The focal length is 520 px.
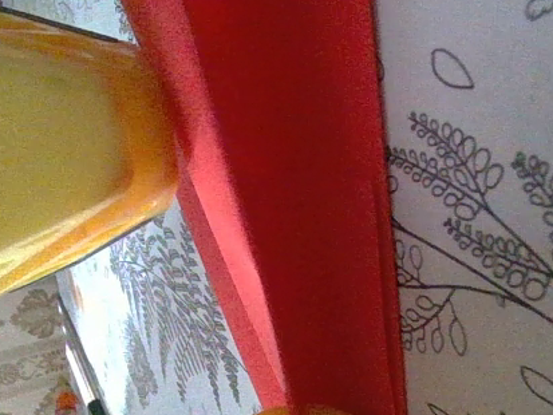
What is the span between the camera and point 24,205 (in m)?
0.062

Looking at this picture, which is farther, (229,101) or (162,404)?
(162,404)

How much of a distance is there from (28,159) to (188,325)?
0.120m

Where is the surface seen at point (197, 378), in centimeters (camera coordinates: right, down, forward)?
(-2.7, 5.8, 17.5)

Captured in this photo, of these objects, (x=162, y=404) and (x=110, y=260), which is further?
(x=110, y=260)

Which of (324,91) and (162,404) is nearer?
(324,91)

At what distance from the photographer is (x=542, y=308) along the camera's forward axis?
0.054m

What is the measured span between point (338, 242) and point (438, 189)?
0.67 inches

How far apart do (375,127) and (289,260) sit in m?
0.023

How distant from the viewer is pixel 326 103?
0.232 ft

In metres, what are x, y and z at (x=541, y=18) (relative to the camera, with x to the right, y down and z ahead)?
(0.025, -0.018, 0.049)

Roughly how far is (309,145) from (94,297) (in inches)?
12.56

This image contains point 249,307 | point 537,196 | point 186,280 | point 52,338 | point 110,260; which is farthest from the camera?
point 52,338

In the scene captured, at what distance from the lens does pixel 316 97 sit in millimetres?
71

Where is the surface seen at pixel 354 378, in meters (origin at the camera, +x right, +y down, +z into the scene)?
(0.012, 0.026, 0.079)

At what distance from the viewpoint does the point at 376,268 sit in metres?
0.074

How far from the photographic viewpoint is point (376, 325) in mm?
76

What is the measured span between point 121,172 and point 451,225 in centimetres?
4.1

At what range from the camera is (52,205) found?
64 millimetres

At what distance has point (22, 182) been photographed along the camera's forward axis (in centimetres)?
6.2

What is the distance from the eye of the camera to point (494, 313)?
60 millimetres

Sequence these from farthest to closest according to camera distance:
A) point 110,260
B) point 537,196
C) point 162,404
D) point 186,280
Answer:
point 110,260 → point 162,404 → point 186,280 → point 537,196

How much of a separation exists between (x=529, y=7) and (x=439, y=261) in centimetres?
3.1
